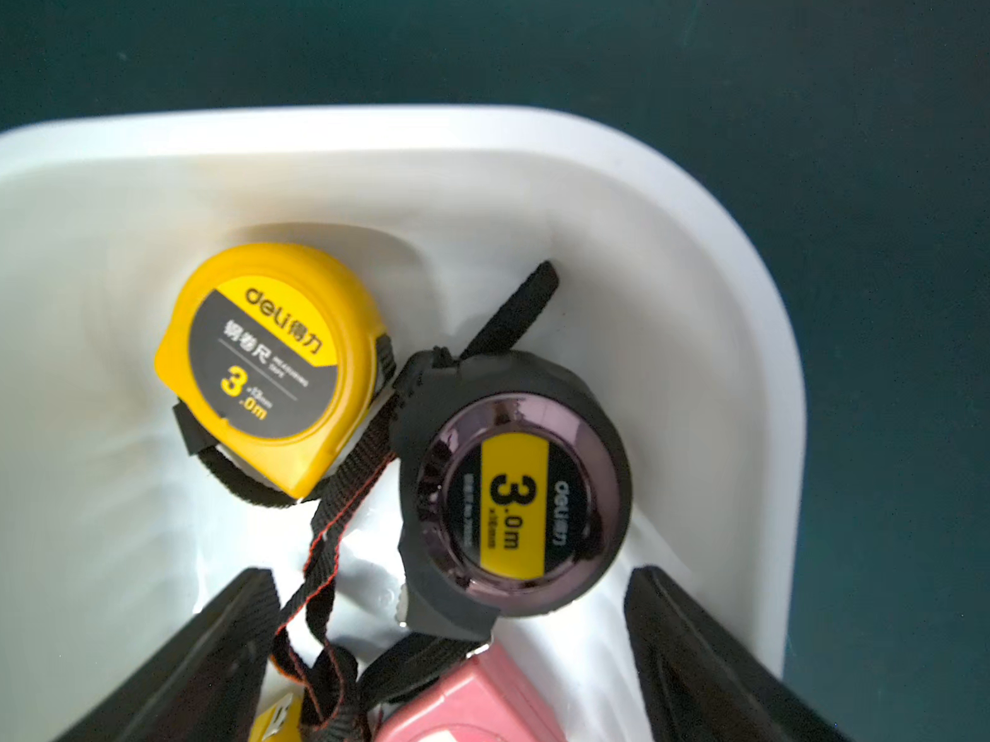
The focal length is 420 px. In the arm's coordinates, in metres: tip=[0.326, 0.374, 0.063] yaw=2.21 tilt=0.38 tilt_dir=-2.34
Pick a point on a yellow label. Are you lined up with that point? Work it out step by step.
Yellow label: pixel (511, 452)
Spot straight below the gripper: (442, 583)
Error right in the image ~ 0.015 m
Error up in the image ~ 0.031 m
Image right, in the arm's axes = (cos(yaw), sin(yaw)) = (cos(2.21), sin(2.21)) = (-0.597, 0.803)
Image up, in the arm's axes = (-sin(yaw), cos(yaw)) = (-0.803, -0.597)
Move = error right * image right + error up * image up = 0.015 * (-0.597, 0.803) + 0.031 * (-0.803, -0.597) = (-0.034, -0.006) m
New position = tip + move = (0.326, 0.374) + (-0.034, -0.006) = (0.292, 0.368) m
Distance to move = sqrt((-0.034)**2 + (-0.006)**2) = 0.035 m
Lined up (within 0.02 m)? 0.035 >= 0.02, so no
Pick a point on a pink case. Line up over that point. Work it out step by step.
Pink case: pixel (481, 705)
Spot straight below the gripper: (442, 583)
Error right in the image ~ 0.011 m
Error up in the image ~ -0.049 m
Image right, in the arm's axes = (cos(yaw), sin(yaw)) = (cos(2.21), sin(2.21)) = (-0.597, 0.803)
Image up, in the arm's axes = (-sin(yaw), cos(yaw)) = (-0.803, -0.597)
Move = error right * image right + error up * image up = 0.011 * (-0.597, 0.803) + (-0.049) * (-0.803, -0.597) = (0.033, 0.038) m
New position = tip + move = (0.326, 0.374) + (0.033, 0.038) = (0.359, 0.412) m
Distance to move = sqrt(0.033**2 + 0.038**2) = 0.050 m
Lined up to begin with (within 0.02 m)? 0.050 >= 0.02, so no
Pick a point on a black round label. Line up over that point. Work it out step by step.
Black round label: pixel (515, 497)
Spot straight below the gripper: (442, 583)
Error right in the image ~ 0.017 m
Error up in the image ~ 0.021 m
Image right, in the arm's axes = (cos(yaw), sin(yaw)) = (cos(2.21), sin(2.21)) = (-0.597, 0.803)
Image up, in the arm's axes = (-sin(yaw), cos(yaw)) = (-0.803, -0.597)
Move = error right * image right + error up * image up = 0.017 * (-0.597, 0.803) + 0.021 * (-0.803, -0.597) = (-0.027, 0.001) m
New position = tip + move = (0.326, 0.374) + (-0.027, 0.001) = (0.299, 0.375) m
Distance to move = sqrt((-0.027)**2 + 0.001**2) = 0.027 m
Lined up to begin with (within 0.02 m)? 0.027 >= 0.02, so no
